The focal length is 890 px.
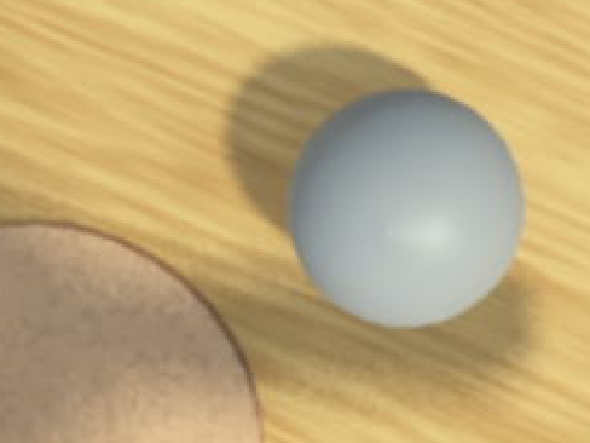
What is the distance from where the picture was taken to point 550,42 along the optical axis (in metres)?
0.169

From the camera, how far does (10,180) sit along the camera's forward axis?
19.9cm

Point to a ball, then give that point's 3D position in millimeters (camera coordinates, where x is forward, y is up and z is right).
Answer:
(405,206), at (139, 2, 17)

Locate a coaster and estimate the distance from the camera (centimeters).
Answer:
(51, 412), 20.4 centimeters

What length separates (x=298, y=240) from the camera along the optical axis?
15.3 centimetres

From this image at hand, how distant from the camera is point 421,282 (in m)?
0.143

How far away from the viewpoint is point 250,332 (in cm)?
19.5

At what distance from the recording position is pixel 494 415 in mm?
187

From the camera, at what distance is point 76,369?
201 mm

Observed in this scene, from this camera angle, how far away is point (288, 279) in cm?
19.1
